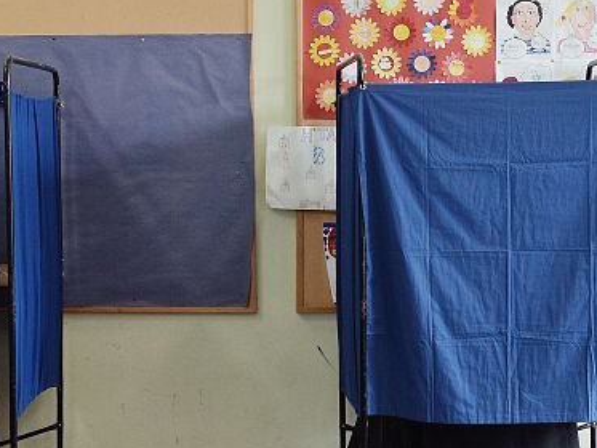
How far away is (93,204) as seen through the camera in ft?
12.6

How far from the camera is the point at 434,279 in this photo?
10.4 feet

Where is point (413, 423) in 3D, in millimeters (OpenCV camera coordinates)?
(335, 583, 3379)

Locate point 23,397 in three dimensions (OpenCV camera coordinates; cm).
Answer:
(-80, 50, 328)

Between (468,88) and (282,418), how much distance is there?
1.35 meters

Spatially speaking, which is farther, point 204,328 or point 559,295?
point 204,328

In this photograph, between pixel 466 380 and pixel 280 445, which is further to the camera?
pixel 280 445

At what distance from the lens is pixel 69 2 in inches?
151

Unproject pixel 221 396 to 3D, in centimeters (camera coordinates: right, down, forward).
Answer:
(-26, 59, 389)

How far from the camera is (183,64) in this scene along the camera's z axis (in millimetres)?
3865

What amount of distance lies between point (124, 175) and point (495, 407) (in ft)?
4.85

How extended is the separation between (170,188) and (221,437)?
0.87 meters

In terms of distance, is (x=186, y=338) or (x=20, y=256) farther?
(x=186, y=338)

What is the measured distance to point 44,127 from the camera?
11.7 feet

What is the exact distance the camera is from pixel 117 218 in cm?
385

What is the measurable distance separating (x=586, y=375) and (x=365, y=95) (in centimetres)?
97

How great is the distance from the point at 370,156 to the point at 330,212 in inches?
28.7

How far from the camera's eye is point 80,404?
3869mm

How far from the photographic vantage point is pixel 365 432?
3.27 m

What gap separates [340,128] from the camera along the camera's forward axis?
341 centimetres

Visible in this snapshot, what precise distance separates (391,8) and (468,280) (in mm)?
1141
